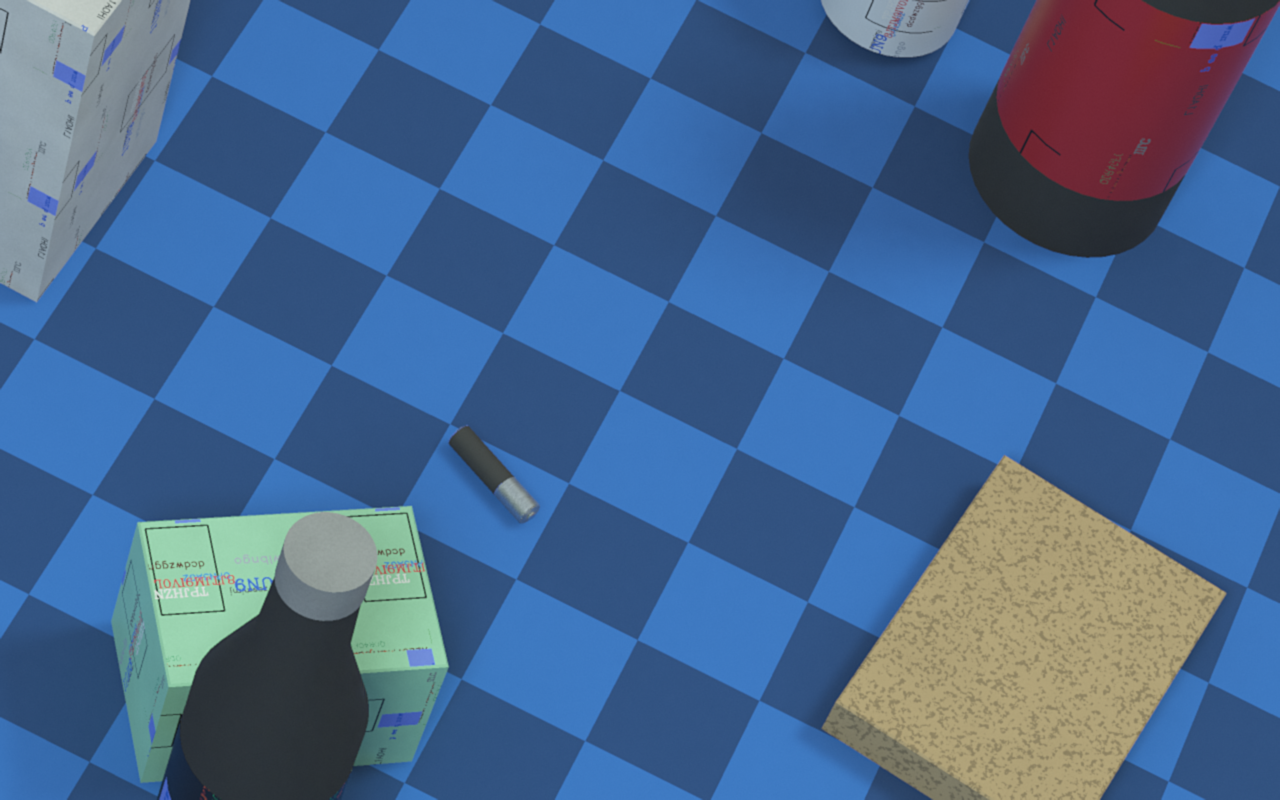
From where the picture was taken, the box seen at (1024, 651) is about 1.67 meters away.
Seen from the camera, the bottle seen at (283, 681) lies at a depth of 1.40 meters.
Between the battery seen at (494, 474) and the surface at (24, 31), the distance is 0.26 meters.
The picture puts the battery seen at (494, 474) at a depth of 1.67 meters.
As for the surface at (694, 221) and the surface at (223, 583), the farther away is the surface at (694, 221).
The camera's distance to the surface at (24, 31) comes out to 1.56 meters.
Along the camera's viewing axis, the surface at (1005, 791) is 1.63 meters out.
